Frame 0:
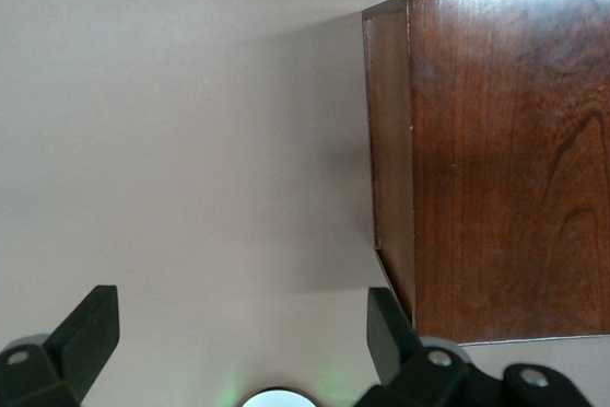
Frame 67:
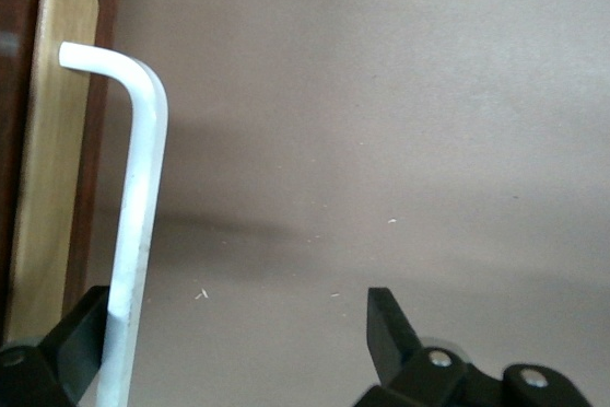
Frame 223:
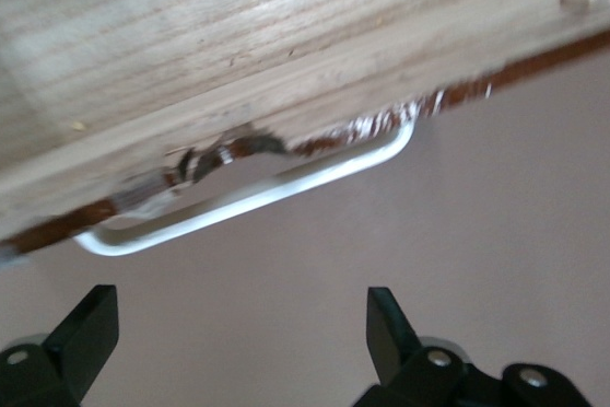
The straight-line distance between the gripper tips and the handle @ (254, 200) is 7.2 centimeters.
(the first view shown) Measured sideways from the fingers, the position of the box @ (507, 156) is 22.5 centimeters to the right.
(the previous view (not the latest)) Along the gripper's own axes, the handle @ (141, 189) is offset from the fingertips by 2.9 centimeters to the left, 5.3 centimeters up and 3.0 centimeters back.
